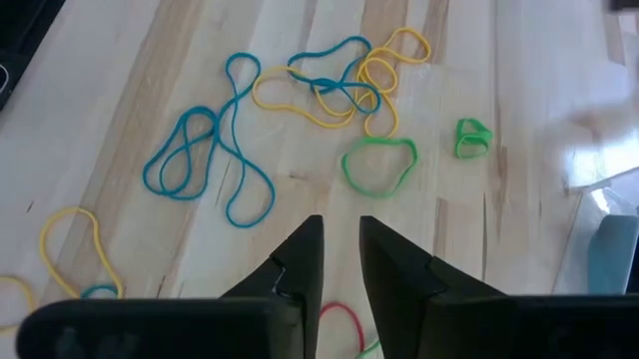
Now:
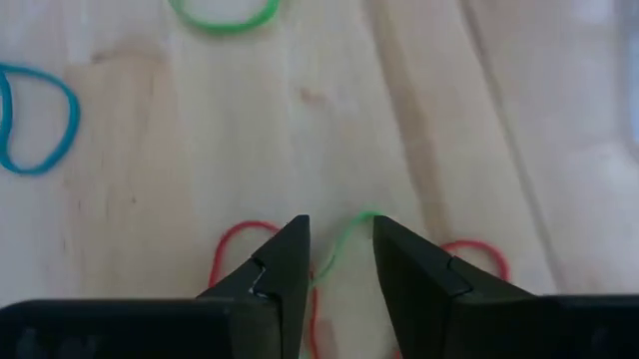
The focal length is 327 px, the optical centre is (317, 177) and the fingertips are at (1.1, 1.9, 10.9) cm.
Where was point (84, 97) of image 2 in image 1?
[278, 194]
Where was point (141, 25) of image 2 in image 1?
[321, 167]
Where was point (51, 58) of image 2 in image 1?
[269, 165]
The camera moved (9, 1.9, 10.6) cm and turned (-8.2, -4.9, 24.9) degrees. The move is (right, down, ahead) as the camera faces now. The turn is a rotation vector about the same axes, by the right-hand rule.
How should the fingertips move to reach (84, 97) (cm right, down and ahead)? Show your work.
Match in image 1: (278, 194)
Lens distortion: small
With the camera's turn undone = (278, 194) rotated by (8.2, 4.9, -24.9) degrees = (306, 157)
Parallax in x = 306 - 84 = 222 px
Pixels from centre = 306 - 317 = -11 px
Depth = (focal length * move right - pixels from centre * move ahead) / parallax = (327 * 9 - (-11) * 10.6) / 222 = (2943 - (-116.6)) / 222 = 3059.6 / 222 = 13.8 cm
Right of the camera ~ -10.0 cm
Down from the camera ~ -3.5 cm
Offset = (right, down, depth) - fingertips = (-10.0, -3.5, 13.8) - (1.1, 1.9, 10.9) = (-11.1, -5.4, 2.9) cm
Between the fingers? no
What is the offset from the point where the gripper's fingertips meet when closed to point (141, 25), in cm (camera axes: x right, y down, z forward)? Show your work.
Match in image 1: (321, 167)
Lens distortion: small
With the camera's turn undone = (321, 167) rotated by (8.2, 4.9, -24.9) degrees = (334, 114)
Parallax in x = 334 - 141 = 193 px
Pixels from centre = 334 - 317 = 17 px
Depth = (focal length * move right - pixels from centre * move ahead) / parallax = (327 * 9 - 17 * 10.6) / 193 = (2943 - 180.2) / 193 = 2762.8 / 193 = 14.3 cm
Right of the camera ~ -7.8 cm
Down from the camera ~ -6.8 cm
Offset = (right, down, depth) - fingertips = (-7.8, -6.8, 14.3) - (1.1, 1.9, 10.9) = (-8.9, -8.7, 3.4) cm
Between the fingers? no
